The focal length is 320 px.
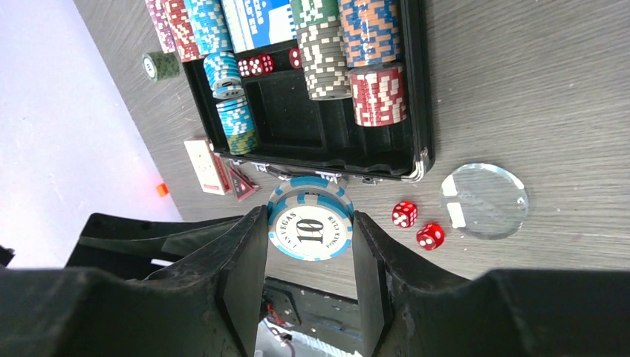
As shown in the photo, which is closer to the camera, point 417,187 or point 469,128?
point 469,128

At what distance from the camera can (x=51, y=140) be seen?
636 millimetres

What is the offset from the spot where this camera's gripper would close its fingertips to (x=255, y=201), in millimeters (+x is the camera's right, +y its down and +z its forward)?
(-88, 16, 335)

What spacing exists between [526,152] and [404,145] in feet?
0.28

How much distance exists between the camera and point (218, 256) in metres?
0.09

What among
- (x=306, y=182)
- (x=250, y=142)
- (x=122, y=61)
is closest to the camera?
(x=306, y=182)

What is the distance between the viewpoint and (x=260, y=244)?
0.320ft

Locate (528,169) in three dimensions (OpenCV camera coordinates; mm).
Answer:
(148, -7, 222)

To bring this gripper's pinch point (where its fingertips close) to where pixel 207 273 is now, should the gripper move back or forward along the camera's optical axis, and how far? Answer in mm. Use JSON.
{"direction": "back", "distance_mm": 75}

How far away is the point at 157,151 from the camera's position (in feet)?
2.17

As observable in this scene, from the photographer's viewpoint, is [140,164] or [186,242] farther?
[140,164]

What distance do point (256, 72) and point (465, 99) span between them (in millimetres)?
197

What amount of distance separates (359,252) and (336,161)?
201 mm

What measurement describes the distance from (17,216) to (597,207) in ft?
2.76

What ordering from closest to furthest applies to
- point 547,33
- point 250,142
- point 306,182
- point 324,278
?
point 306,182 < point 547,33 < point 250,142 < point 324,278

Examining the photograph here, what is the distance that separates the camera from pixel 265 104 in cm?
36.3

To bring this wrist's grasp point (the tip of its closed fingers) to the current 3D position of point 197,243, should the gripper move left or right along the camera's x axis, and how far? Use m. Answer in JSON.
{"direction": "left", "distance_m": 0.082}

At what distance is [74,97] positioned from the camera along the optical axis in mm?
666

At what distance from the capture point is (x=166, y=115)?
1.842ft

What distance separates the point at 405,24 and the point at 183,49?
258mm

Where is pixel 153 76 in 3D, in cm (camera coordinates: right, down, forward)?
(-23.4, -14.7, 45.7)

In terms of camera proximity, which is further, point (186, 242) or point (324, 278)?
point (324, 278)

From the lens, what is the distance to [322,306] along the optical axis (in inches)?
19.12

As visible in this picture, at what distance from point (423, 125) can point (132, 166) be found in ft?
2.33

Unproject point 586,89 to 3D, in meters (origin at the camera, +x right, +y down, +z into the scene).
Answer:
(0.156, -0.052, 0.184)

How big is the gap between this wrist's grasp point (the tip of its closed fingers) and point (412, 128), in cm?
11.8

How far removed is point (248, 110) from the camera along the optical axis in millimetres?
358
